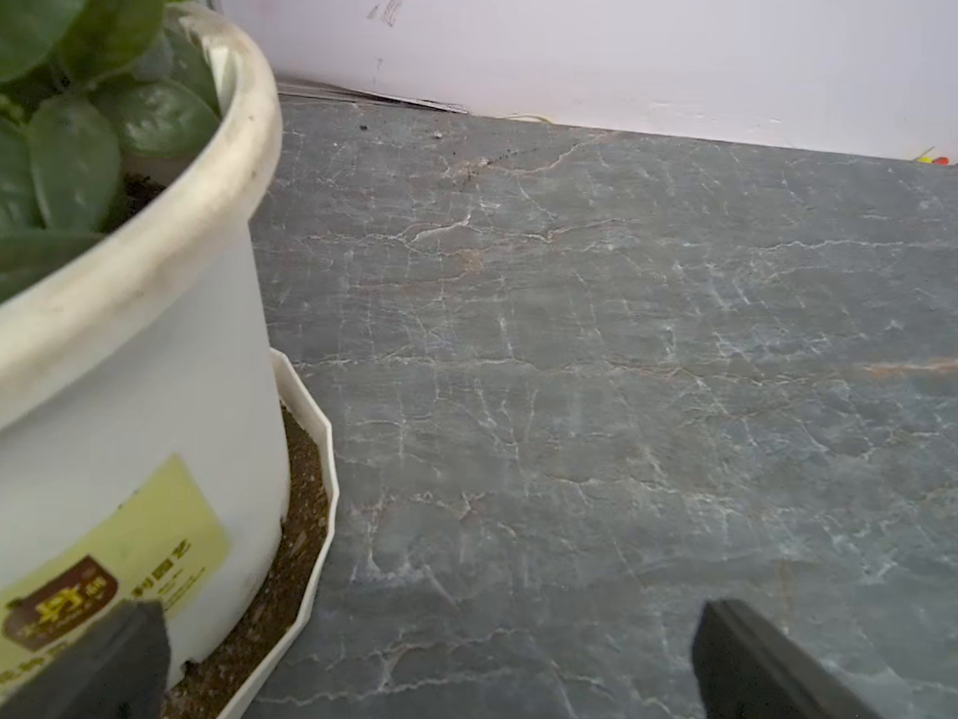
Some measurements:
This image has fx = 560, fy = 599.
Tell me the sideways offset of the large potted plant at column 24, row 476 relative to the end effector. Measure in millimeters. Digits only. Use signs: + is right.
-62

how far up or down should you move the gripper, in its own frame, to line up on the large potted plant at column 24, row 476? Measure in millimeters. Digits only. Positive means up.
+26

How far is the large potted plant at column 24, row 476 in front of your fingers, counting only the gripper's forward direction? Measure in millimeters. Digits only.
6

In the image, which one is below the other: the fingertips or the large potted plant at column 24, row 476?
the fingertips

